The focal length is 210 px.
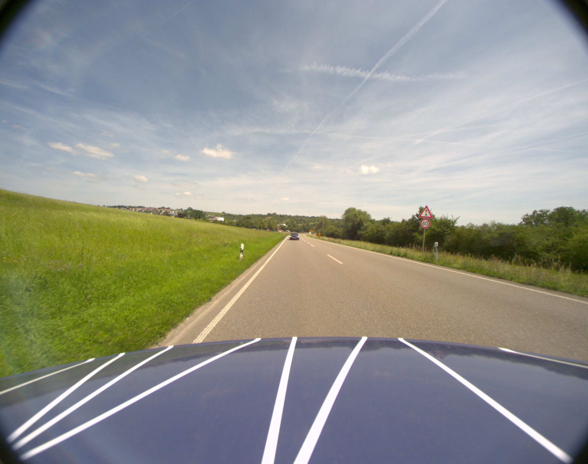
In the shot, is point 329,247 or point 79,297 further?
point 329,247

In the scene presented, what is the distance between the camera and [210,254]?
11742mm

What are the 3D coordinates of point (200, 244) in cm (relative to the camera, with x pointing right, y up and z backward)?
(-622, -68, -1363)

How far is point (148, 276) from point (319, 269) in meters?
6.29

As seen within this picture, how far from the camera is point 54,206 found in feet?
69.7

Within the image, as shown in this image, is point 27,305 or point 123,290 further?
point 123,290

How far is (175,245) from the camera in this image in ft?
39.8

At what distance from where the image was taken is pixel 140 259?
25.1 feet

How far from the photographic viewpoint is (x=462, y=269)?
8.53m

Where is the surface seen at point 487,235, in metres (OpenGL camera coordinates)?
(30.01, -0.16, -32.19)

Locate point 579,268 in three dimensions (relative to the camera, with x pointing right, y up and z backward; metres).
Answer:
(30.40, -3.62, -22.08)

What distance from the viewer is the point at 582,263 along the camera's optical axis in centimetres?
2184

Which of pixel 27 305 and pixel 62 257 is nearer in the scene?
pixel 27 305

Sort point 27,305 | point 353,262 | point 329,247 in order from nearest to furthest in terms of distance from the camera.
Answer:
point 27,305
point 353,262
point 329,247

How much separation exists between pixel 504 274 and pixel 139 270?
11.2 m

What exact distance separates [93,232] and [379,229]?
6956cm

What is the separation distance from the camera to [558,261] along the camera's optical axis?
23.7 m

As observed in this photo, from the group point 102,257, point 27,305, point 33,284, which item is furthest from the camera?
point 102,257

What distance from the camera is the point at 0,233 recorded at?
6430 millimetres

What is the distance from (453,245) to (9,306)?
50278 millimetres

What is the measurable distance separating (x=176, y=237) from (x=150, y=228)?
9.35 ft

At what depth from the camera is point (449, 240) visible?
4014cm

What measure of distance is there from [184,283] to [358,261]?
837 centimetres
